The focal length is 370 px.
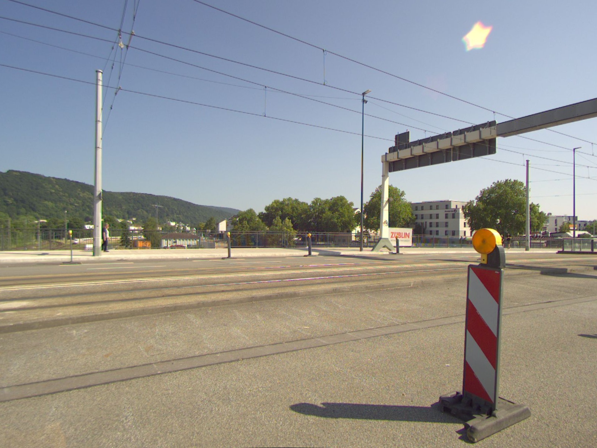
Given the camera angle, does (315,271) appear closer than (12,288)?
No

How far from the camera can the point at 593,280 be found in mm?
10952

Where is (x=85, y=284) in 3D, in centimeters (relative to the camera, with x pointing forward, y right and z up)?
(752, -445, -122)

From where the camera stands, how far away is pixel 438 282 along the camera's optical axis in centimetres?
956

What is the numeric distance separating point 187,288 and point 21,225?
2017 centimetres

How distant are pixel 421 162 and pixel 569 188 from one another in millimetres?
30849

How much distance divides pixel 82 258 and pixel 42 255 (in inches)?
85.1

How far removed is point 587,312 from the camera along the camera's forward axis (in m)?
6.81

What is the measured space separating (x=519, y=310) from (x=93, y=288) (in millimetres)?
8120

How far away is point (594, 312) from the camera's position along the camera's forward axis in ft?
22.6

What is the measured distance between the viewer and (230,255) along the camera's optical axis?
20324 millimetres

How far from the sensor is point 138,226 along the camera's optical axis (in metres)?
24.9

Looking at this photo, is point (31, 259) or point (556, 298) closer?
point (556, 298)

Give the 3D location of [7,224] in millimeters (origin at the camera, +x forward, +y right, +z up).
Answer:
(21002, -17099, -52)

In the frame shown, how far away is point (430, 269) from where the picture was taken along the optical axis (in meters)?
11.7

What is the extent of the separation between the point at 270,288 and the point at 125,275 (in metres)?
4.03

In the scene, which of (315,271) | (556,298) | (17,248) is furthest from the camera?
(17,248)

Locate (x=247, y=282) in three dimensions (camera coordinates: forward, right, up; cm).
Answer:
(813, -114, -125)

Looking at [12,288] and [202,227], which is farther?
[202,227]

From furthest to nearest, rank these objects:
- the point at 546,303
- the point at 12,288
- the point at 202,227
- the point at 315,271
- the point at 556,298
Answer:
the point at 202,227 → the point at 315,271 → the point at 556,298 → the point at 546,303 → the point at 12,288

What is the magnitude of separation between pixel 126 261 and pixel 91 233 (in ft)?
31.2

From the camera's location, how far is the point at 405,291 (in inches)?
327

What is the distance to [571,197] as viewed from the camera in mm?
47004
